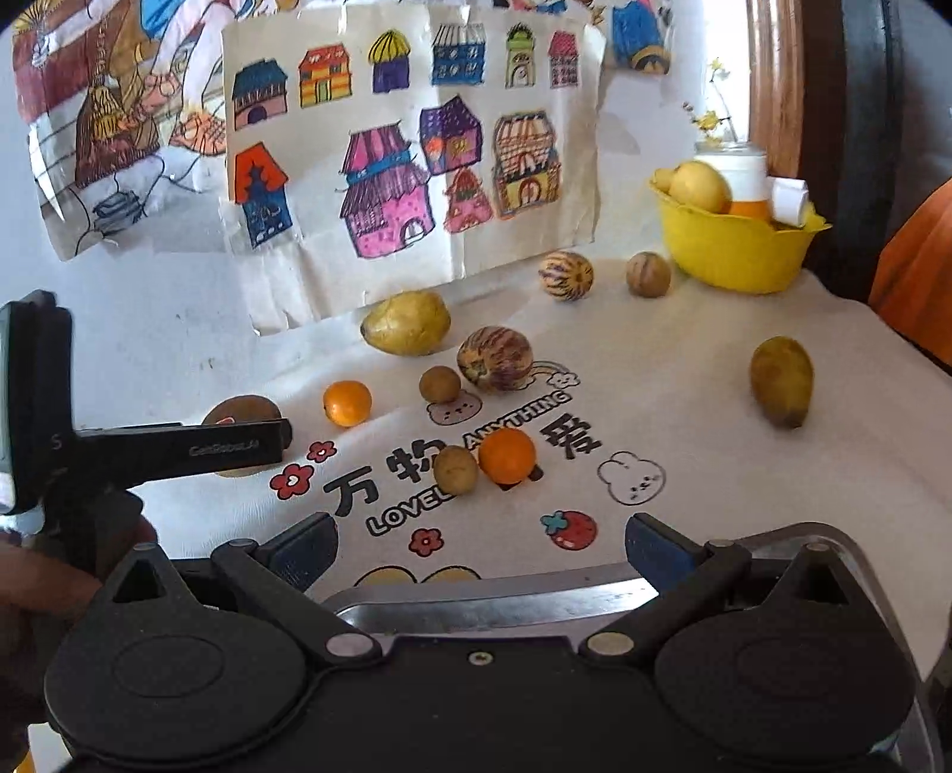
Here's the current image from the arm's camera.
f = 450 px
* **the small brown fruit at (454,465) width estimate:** 2.6 cm
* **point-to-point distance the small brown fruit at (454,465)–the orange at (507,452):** 3.1 cm
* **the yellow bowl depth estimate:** 37.1 cm
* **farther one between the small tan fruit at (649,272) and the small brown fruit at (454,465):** The small tan fruit
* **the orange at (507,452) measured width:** 3.3 cm
